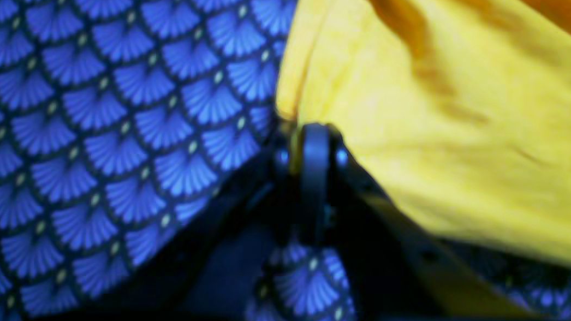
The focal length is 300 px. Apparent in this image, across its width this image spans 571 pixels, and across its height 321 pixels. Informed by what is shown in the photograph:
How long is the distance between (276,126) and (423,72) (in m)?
0.077

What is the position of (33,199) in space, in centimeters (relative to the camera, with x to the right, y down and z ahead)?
(-12.7, 2.0, 15.5)

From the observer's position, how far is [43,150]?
0.158 m

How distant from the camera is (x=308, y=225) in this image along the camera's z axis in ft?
0.333

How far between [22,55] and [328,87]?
165mm

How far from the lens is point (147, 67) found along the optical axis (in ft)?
0.530

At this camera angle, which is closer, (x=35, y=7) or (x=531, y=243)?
(x=531, y=243)

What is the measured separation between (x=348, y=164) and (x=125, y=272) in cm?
12.3

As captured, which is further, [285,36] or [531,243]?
[285,36]

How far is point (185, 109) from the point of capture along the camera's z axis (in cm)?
15.7

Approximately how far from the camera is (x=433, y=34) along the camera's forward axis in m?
0.136

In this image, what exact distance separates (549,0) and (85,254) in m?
0.262

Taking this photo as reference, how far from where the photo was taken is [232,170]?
0.154 meters

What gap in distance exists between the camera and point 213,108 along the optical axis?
157mm

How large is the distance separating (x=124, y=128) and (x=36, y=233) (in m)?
0.067

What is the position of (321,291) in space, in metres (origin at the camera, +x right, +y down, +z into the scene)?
(0.018, 0.064, 0.144)

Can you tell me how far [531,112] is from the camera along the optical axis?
13.5 centimetres

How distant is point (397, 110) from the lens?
0.136 metres

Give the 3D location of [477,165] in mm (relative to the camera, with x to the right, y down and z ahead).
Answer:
(89, 2, 131)

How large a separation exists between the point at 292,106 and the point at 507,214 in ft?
0.355
